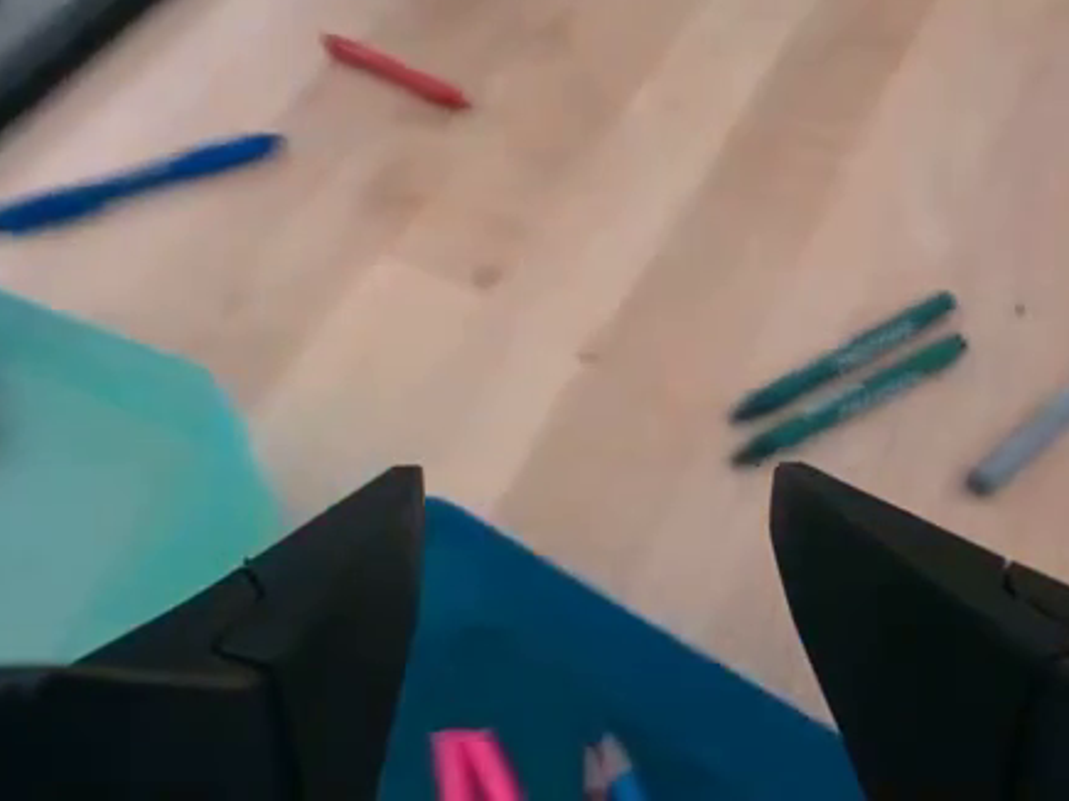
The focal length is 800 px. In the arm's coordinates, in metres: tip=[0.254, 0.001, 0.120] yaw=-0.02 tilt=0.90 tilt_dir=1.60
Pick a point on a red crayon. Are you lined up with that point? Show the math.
Red crayon: at (394, 70)
Going straight down, the gripper lands at: (596, 672)
Gap right in the image: about -0.079 m
Gap up in the image: about 0.257 m
Image right, in the arm's axes = (cos(yaw), sin(yaw)) = (cos(-0.02), sin(-0.02)) = (1.000, -0.020)
Image up, in the arm's axes = (-sin(yaw), cos(yaw)) = (0.020, 1.000)
Move = gap right * image right + gap up * image up = -0.079 * (1.000, -0.020) + 0.257 * (0.020, 1.000) = (-0.074, 0.259) m
New position = tip + move = (0.254, 0.001) + (-0.074, 0.259) = (0.180, 0.260) m
Distance to move = sqrt((-0.074)^2 + 0.259^2) = 0.269 m
Lined up (within 0.02 m)? 0.269 >= 0.02, so no
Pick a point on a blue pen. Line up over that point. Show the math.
Blue pen: at (119, 183)
Going straight down, the gripper lands at: (596, 672)
Gap right in the image: about -0.193 m
Gap up in the image: about 0.200 m
Image right, in the arm's axes = (cos(yaw), sin(yaw)) = (cos(-0.02), sin(-0.02)) = (1.000, -0.020)
Image up, in the arm's axes = (-sin(yaw), cos(yaw)) = (0.020, 1.000)
Move = gap right * image right + gap up * image up = -0.193 * (1.000, -0.020) + 0.200 * (0.020, 1.000) = (-0.189, 0.204) m
New position = tip + move = (0.254, 0.001) + (-0.189, 0.204) = (0.065, 0.205) m
Distance to move = sqrt((-0.189)^2 + 0.204^2) = 0.278 m
Already lined up (within 0.02 m)? 0.278 >= 0.02, so no
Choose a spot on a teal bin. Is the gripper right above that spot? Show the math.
Teal bin: at (60, 507)
Going straight down, the gripper lands at: (596, 672)
Gap right in the image: about -0.178 m
Gap up in the image: about 0.056 m
Image right, in the arm's axes = (cos(yaw), sin(yaw)) = (cos(-0.02), sin(-0.02)) = (1.000, -0.020)
Image up, in the arm's axes = (-sin(yaw), cos(yaw)) = (0.020, 1.000)
Move = gap right * image right + gap up * image up = -0.178 * (1.000, -0.020) + 0.056 * (0.020, 1.000) = (-0.177, 0.060) m
New position = tip + move = (0.254, 0.001) + (-0.177, 0.060) = (0.077, 0.061) m
Distance to move = sqrt((-0.177)^2 + 0.060^2) = 0.187 m
Lined up (within 0.02 m)? 0.187 >= 0.02, so no
